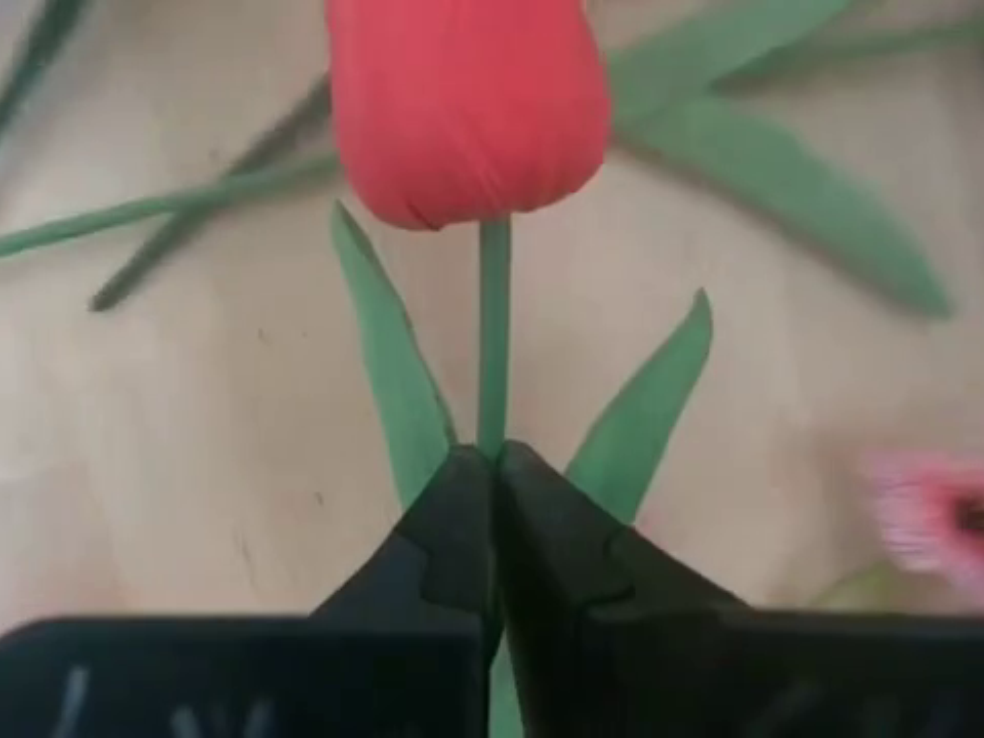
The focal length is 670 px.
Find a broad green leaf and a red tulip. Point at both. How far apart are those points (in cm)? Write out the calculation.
Broad green leaf: at (413, 411), depth ≈ 16.7 cm
Red tulip: at (472, 99), depth ≈ 8.7 cm
Difference across the image ≈ 4.7 cm
Depth difference = 16.7 - 8.7 = 8.0 cm
Straight-line distance = √(difference across the image² + depth difference²) = √(4.7² + 8.0²) = 9.3 cm
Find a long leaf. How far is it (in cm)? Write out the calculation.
Position in the image: (708, 136)
Opposite edges: (781, 224), (819, 159)
Span in pixels = √((819 - 781)² + (224 - 159)²) = 75 px
Real span ≈ 1.8 cm
Depth = focal length × real span / span in pixels = 670 × 1.8 / 75 = 16.1 cm
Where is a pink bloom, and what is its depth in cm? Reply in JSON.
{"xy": [968, 531], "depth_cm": 13.4}
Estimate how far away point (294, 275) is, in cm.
17.0
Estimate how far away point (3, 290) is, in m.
0.176
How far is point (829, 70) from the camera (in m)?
0.158
